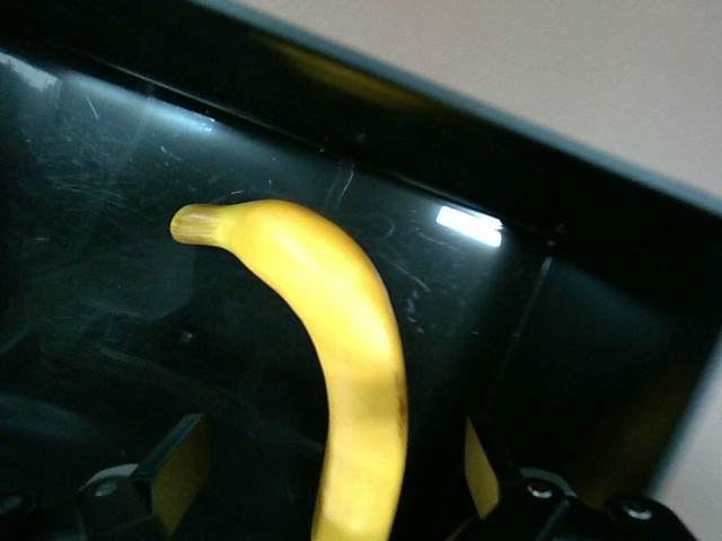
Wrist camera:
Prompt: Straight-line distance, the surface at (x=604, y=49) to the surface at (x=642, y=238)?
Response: roughly 10.4 centimetres

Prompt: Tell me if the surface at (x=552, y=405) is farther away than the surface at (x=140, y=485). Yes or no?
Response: yes

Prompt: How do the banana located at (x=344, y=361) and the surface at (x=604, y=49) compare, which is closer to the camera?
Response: the banana located at (x=344, y=361)

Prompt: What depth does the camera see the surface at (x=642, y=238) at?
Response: roughly 15.3 centimetres

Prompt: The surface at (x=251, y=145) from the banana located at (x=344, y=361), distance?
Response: roughly 10.7 centimetres

